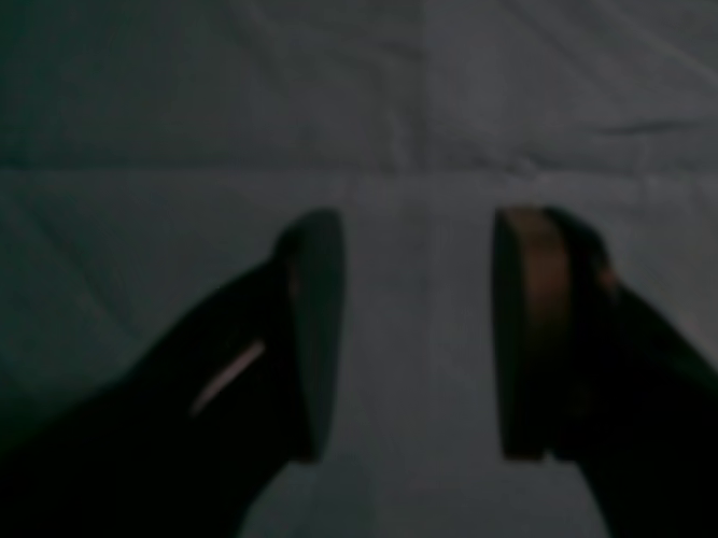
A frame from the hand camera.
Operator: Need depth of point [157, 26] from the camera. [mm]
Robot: Around 205 mm.
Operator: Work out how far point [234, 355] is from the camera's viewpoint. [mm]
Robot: Around 81 mm.
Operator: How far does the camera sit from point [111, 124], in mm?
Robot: Around 203 mm.
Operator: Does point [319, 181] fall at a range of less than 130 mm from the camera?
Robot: No.
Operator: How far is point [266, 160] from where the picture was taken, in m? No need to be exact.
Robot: Around 0.20 m.
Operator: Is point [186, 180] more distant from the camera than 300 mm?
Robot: No.
